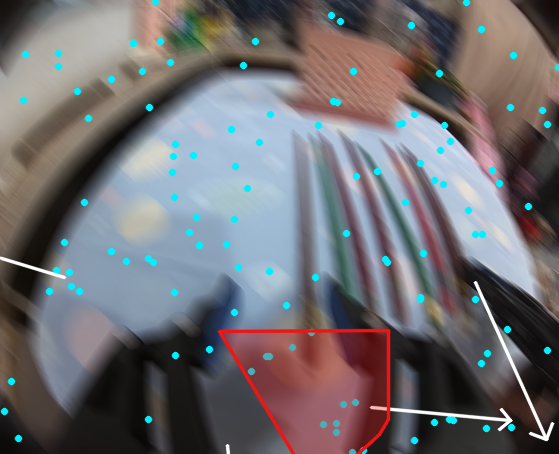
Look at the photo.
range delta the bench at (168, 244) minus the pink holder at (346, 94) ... -13.3 centimetres.
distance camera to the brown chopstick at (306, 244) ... 15.9 centimetres.
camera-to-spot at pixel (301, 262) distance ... 15.1 centimetres.
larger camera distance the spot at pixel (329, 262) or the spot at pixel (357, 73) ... The spot at pixel (357, 73).
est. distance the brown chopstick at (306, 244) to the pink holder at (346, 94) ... 26.4 centimetres.
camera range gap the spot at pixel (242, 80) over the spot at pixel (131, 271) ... 27.4 centimetres.
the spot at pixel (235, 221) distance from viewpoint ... 16.6 centimetres.
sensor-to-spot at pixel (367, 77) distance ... 24.7 centimetres.
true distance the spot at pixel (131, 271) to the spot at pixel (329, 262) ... 14.7 centimetres.
